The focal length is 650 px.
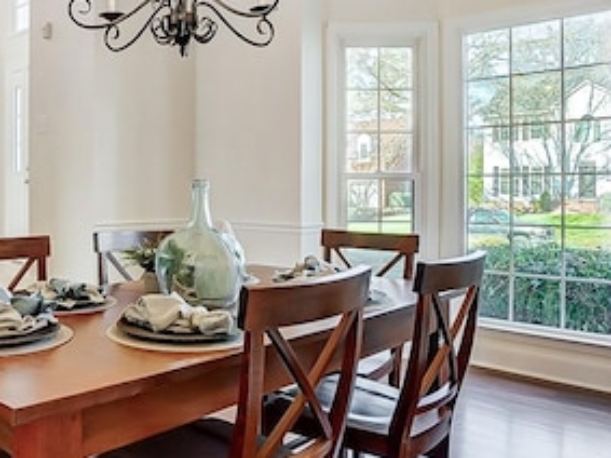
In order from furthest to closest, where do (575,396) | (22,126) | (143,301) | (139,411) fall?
(22,126) > (575,396) > (143,301) > (139,411)

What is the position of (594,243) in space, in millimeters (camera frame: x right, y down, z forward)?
(1540, 64, 4065)

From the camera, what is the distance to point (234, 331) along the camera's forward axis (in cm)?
163

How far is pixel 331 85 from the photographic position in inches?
171

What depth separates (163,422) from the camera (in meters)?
1.41

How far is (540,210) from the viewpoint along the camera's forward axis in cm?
421

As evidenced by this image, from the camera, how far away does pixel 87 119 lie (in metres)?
4.04

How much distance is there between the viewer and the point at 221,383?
60.4 inches

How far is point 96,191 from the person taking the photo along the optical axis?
4.05 m

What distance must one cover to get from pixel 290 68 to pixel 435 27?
98 centimetres

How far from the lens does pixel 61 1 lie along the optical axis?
4.11 meters

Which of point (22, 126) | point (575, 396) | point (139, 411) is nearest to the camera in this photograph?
point (139, 411)

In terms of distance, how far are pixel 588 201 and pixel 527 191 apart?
1.04ft

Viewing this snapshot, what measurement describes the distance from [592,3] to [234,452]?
3.50 m

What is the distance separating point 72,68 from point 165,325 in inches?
121

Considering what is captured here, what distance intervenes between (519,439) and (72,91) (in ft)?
10.4

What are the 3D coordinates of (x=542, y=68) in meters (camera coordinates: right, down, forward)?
(1.33, -0.95, 4.14)

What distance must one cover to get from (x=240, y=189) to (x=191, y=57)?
1.04 metres

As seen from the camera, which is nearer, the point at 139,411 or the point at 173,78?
the point at 139,411

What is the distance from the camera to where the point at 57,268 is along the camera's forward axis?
426 centimetres

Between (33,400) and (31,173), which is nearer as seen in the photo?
(33,400)

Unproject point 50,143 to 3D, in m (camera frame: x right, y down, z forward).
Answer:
(-1.76, -0.59, 4.24)
